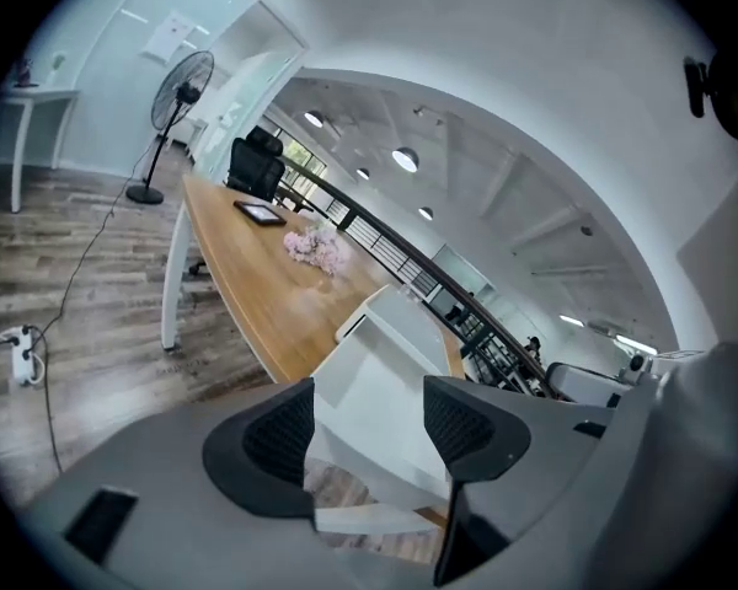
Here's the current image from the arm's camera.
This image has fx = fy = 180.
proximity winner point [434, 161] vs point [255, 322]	Point [255, 322]
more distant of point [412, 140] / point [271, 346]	Point [412, 140]
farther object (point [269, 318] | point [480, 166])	Point [480, 166]
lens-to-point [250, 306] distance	0.24 m
